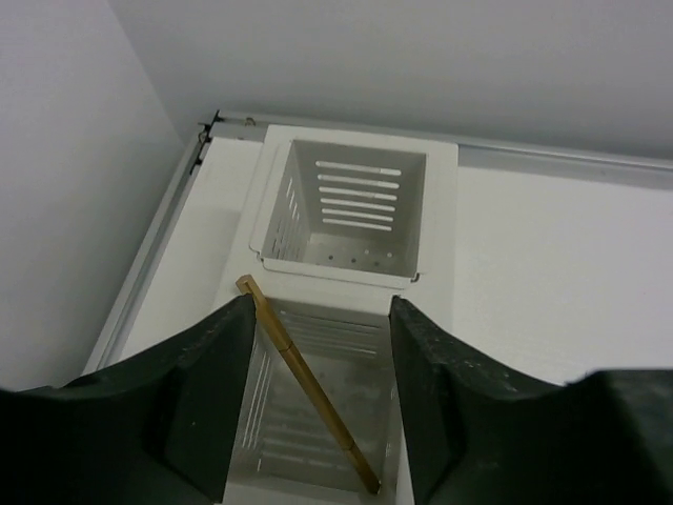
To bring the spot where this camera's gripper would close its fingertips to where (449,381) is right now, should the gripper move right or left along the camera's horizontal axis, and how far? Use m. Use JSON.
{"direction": "right", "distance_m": 0.026}

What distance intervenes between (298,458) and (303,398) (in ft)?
0.116

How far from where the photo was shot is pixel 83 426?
0.052m

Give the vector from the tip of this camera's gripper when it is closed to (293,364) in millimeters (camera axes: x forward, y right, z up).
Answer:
(43, -15, -34)

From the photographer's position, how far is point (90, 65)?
0.375 metres

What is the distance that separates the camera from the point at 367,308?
179 millimetres

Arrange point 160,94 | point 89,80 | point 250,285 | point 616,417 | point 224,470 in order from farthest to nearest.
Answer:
point 160,94 > point 89,80 > point 250,285 > point 224,470 > point 616,417

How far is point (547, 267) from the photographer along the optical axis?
1.070 feet

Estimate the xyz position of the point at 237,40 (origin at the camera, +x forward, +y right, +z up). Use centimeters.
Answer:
(39.2, -9.9, 20.4)

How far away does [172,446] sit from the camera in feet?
0.261

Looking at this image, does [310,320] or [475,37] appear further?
[475,37]

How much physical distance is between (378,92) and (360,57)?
0.132ft

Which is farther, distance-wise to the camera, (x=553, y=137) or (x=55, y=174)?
(x=553, y=137)

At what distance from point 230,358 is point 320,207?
17.3 centimetres

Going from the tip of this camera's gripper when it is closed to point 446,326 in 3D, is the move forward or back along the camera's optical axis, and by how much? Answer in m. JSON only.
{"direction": "forward", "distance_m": 0.028}

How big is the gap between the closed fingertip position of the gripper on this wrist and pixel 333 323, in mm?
53

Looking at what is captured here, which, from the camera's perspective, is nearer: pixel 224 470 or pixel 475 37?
pixel 224 470

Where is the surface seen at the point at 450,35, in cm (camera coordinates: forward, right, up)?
(34.6, 9.3, 18.5)

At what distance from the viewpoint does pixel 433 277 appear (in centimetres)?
18.7

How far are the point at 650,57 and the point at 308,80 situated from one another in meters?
0.294

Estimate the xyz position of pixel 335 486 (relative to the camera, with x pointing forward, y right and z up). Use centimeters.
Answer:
(24.3, -0.3, -13.9)

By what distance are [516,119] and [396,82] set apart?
4.85 inches

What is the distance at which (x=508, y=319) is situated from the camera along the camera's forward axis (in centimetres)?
30.8

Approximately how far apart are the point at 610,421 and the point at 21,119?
409 mm

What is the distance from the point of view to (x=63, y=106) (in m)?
0.352

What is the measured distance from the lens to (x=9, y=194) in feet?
1.035

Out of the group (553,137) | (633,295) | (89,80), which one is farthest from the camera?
(553,137)
